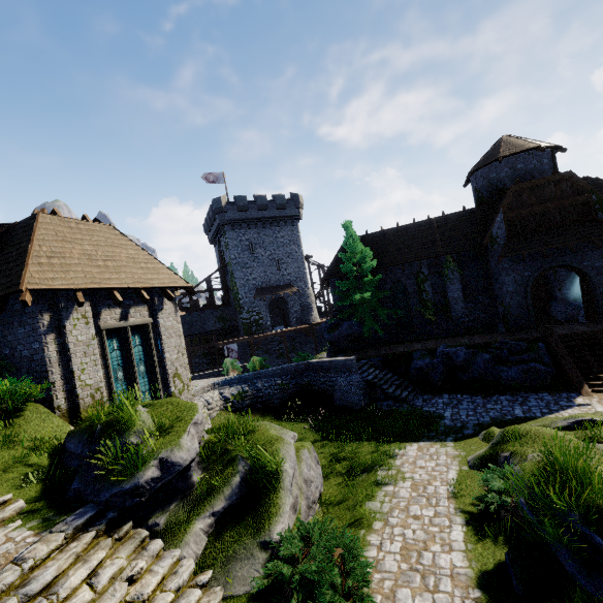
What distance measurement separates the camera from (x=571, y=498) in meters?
5.76

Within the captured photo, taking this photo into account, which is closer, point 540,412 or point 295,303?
point 540,412

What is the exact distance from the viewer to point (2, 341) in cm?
1087

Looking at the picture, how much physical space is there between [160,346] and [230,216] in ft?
95.2

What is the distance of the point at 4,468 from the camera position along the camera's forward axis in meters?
7.61

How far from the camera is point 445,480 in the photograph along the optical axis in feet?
31.6

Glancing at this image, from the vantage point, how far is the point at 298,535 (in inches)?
265

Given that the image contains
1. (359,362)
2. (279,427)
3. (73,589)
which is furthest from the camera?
(359,362)

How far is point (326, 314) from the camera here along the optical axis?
2022 inches

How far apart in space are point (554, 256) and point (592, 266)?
193cm

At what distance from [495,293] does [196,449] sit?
23146 millimetres

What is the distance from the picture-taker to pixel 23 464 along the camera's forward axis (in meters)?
7.88

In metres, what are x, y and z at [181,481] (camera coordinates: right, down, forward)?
(-2.73, 4.08, 7.42)

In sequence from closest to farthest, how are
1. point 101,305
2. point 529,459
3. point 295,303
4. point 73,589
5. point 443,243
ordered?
point 73,589, point 529,459, point 101,305, point 443,243, point 295,303

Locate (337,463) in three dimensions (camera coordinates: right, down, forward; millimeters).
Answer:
(1277, 5820, 11811)

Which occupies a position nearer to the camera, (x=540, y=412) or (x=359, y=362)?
(x=540, y=412)

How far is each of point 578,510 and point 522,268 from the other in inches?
726

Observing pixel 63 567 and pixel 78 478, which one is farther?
pixel 78 478

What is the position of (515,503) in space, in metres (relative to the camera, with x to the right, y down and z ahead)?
(4.92, 4.64, 7.55)

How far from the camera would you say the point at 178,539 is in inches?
262

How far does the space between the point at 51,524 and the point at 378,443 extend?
33.1 ft

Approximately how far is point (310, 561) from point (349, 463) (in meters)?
6.44

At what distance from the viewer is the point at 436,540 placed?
23.6 ft
